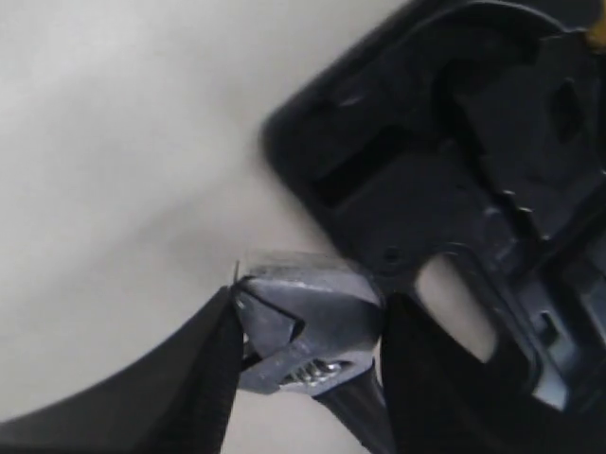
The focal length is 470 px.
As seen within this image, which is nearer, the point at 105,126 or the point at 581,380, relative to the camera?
the point at 105,126

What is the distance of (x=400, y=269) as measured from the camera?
18.1cm

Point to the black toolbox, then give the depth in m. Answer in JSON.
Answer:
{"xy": [426, 189], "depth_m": 0.177}

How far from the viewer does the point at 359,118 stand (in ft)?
0.563

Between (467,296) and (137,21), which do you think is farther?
(467,296)

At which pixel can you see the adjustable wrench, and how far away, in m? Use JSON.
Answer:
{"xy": [301, 343], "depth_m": 0.113}

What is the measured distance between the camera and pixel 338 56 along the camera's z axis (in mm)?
183

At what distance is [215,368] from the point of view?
3.44 inches

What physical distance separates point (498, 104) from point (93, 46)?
150 mm

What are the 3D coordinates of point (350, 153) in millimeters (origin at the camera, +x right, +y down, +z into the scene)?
(18, -20, 171)

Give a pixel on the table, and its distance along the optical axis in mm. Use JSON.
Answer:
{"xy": [115, 142], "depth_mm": 167}

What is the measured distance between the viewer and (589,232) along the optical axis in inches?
8.72

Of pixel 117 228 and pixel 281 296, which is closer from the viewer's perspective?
pixel 281 296

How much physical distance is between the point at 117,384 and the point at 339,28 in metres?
0.156

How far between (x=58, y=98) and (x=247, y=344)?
107 millimetres

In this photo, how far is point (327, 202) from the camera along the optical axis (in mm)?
166

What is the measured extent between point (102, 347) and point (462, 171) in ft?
0.511

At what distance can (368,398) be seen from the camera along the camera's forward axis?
0.458 ft

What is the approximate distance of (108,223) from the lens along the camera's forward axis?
17.1 cm

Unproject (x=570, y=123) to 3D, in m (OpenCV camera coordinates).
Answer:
(0.114, -0.036, 0.200)
